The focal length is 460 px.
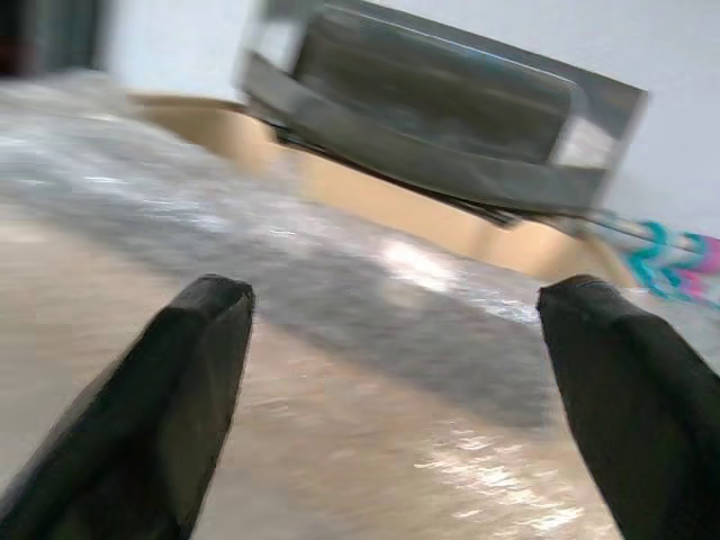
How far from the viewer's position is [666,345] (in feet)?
0.222

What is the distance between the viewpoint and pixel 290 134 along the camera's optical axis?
0.504 metres

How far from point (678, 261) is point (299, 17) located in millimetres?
484

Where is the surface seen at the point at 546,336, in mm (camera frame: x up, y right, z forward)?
(-16, 41, 100)

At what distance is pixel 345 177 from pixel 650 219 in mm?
359

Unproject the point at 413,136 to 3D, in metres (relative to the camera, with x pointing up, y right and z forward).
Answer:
(0.133, 0.055, 0.474)

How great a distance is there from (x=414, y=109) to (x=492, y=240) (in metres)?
0.157

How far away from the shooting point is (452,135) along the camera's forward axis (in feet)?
1.532

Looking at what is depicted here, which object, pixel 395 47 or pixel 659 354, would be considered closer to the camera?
pixel 659 354

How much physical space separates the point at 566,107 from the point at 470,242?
6.20 inches

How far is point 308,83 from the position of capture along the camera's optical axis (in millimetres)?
491

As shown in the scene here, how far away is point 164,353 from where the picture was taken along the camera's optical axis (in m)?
0.063

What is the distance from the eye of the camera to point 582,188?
17.49 inches

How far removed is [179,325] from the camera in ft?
0.225

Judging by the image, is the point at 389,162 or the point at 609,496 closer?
the point at 609,496

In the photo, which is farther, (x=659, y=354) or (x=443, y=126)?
(x=443, y=126)

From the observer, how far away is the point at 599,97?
424mm

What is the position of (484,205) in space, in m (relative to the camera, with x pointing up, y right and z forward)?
(0.062, 0.130, 0.475)

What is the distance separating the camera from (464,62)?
45.5cm

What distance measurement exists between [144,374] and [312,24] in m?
0.498

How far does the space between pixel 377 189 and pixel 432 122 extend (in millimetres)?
90
